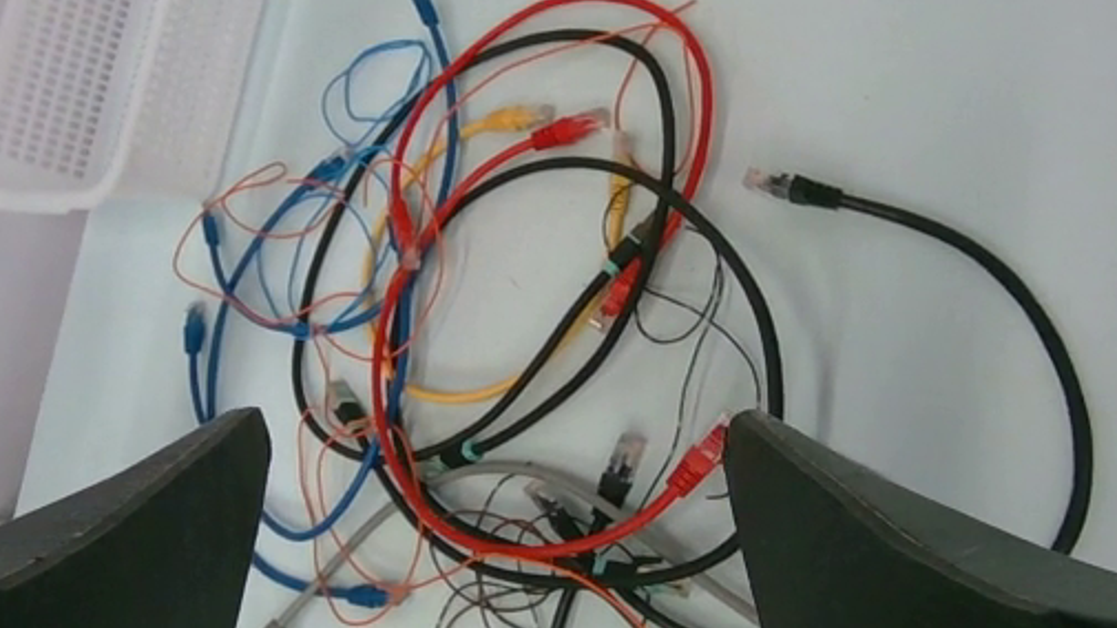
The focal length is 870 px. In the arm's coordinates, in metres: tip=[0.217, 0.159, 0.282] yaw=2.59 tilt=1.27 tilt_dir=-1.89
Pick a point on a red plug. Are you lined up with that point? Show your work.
Red plug: pixel (562, 133)
Spot straight below the gripper: (890, 523)
Gap right in the picture ≈ -0.139 m
Gap up in the picture ≈ 0.216 m
Picture right, in the arm's axes = (cos(yaw), sin(yaw)) = (cos(2.59), sin(2.59)) = (-0.852, 0.524)
Picture up, in the arm's axes = (-sin(yaw), cos(yaw)) = (-0.524, -0.852)
Move = gap right * picture right + gap up * picture up = -0.139 * (-0.852, 0.524) + 0.216 * (-0.524, -0.852) = (0.005, -0.257) m
New position = tip + move = (0.217, 0.159) + (0.005, -0.257) = (0.222, -0.098) m
Distance to move = sqrt(0.005^2 + (-0.257)^2) = 0.257 m
Lined up (within 0.02 m)? 0.257 >= 0.02, so no
